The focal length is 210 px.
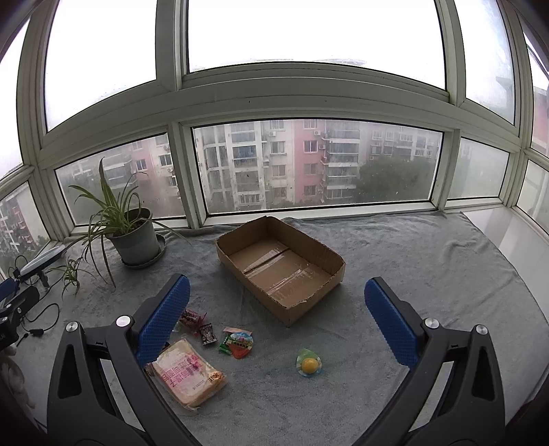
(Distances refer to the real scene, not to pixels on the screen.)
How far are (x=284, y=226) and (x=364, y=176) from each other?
0.32 m

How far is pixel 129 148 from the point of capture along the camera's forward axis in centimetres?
51.8

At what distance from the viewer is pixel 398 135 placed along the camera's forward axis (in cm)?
55.2

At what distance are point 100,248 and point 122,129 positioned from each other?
1.378ft

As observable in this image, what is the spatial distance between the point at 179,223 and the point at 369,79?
28.21 inches

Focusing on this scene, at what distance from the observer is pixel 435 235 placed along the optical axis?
53.5 cm

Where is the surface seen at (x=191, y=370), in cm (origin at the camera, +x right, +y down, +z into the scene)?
(-12.8, 23.1, 23.9)

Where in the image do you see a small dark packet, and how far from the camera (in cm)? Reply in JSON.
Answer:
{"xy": [208, 335], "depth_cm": 32.2}

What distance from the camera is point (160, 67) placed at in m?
0.37

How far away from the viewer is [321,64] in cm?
43.6

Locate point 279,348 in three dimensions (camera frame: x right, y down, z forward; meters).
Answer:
(0.006, 0.223, 0.310)

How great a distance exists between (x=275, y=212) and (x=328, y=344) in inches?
16.94

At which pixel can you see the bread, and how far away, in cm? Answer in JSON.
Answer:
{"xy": [189, 372], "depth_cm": 23.4}

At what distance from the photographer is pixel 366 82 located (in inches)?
16.28

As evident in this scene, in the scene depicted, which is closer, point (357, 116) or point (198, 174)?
point (357, 116)

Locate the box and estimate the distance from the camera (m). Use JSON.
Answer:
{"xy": [280, 264], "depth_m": 0.485}

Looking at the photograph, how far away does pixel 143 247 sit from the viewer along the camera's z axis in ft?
1.54

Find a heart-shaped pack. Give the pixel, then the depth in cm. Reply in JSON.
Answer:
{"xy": [240, 343], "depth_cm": 30.4}

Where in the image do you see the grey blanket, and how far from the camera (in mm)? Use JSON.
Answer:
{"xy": [412, 247], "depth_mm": 503}

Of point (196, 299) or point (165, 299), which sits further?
point (196, 299)

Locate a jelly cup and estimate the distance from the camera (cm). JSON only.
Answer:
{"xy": [309, 365], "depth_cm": 26.5}

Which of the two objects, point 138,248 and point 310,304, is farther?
point 138,248

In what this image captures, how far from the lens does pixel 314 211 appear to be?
65.9 centimetres
